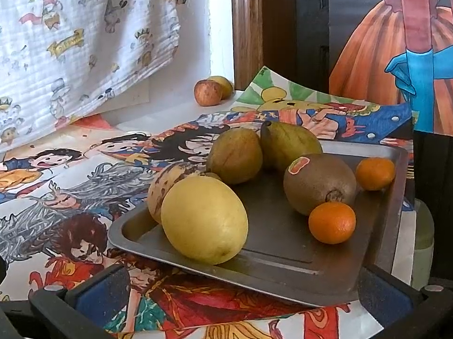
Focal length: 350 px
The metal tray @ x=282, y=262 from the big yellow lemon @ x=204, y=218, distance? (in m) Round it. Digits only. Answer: 0.06
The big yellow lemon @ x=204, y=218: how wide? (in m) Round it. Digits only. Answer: 0.06
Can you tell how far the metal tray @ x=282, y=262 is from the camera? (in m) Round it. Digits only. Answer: 0.23
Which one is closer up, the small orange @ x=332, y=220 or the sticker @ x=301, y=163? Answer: small orange
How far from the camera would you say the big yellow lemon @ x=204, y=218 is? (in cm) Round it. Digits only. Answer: 21
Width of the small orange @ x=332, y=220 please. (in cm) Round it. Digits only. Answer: 3
